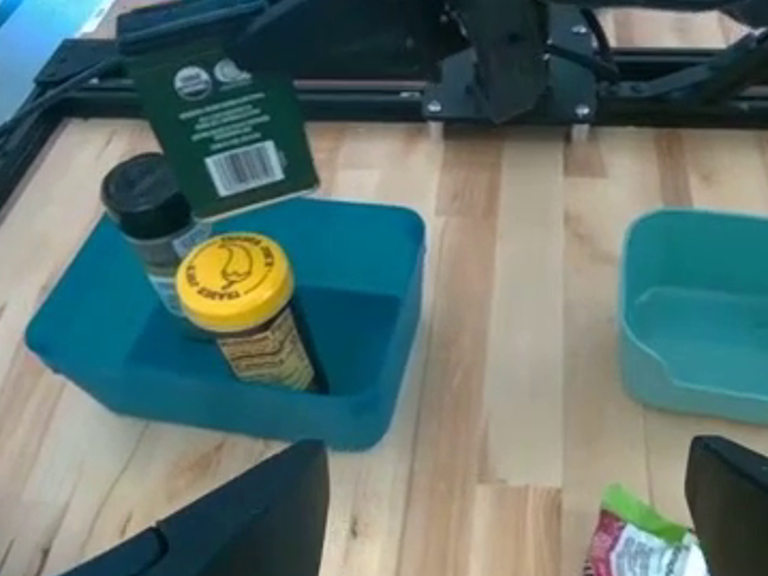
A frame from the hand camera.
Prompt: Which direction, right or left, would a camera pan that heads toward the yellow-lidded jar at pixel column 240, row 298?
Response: left

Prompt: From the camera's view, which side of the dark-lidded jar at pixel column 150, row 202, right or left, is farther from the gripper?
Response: left

